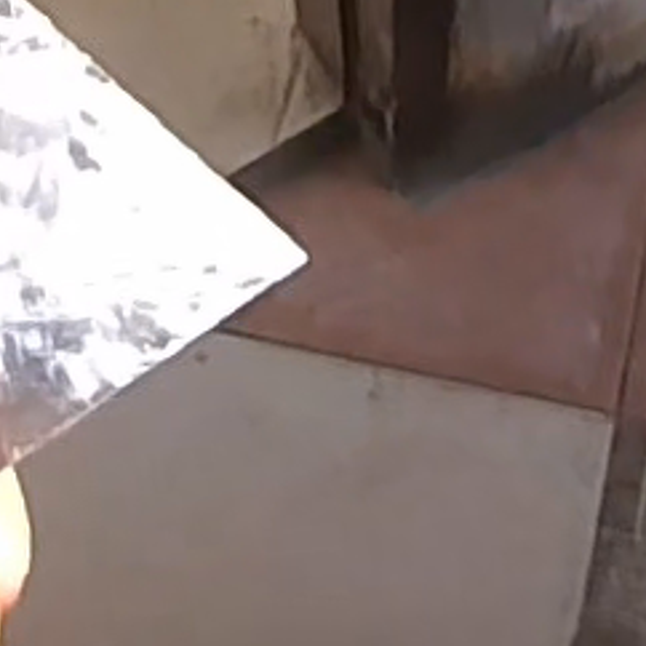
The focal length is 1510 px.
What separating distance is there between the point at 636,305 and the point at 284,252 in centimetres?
57.3

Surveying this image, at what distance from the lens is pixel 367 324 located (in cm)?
90.5

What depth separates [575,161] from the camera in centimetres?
96.0

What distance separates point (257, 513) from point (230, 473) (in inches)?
1.09

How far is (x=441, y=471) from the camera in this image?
0.89 metres

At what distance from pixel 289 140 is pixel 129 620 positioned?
306 mm

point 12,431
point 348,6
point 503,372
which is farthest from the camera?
point 503,372

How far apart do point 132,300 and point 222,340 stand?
1.688ft

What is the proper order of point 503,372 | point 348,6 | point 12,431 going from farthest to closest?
point 503,372
point 348,6
point 12,431

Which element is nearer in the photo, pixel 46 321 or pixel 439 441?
pixel 46 321

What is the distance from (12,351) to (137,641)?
50.3cm

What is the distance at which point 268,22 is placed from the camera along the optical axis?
951mm

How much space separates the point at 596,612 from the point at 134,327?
54.7 cm

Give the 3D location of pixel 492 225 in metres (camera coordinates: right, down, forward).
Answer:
(0.105, -0.060, 0.938)

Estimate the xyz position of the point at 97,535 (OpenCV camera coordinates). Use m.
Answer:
(-0.129, 0.121, 0.866)

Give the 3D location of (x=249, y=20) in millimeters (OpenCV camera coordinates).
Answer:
(-46, -191, 953)

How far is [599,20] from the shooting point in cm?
86.9

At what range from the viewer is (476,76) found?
0.84 meters

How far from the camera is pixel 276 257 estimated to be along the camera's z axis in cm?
39.2

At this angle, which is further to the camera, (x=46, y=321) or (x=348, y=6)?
(x=348, y=6)

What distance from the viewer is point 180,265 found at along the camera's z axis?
15.27 inches

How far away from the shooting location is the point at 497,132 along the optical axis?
35.54 inches
